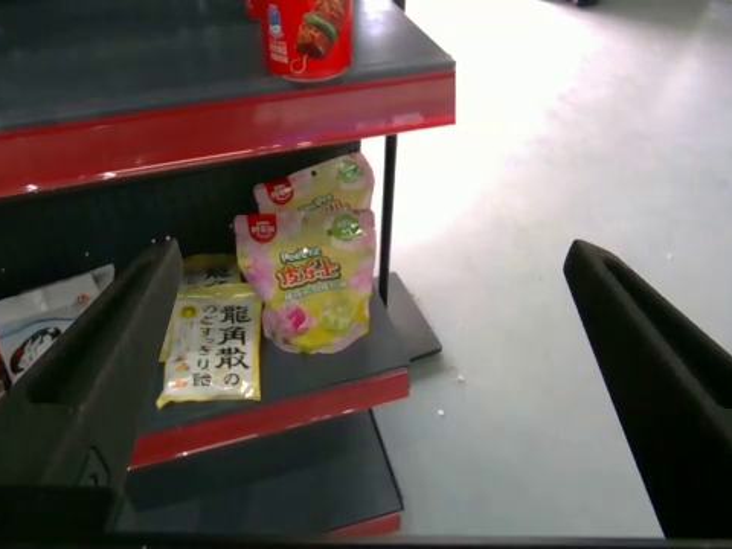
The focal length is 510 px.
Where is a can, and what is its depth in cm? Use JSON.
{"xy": [308, 25], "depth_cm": 33.5}
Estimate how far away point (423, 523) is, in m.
1.11
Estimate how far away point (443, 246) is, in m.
1.75
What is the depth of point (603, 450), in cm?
124.8
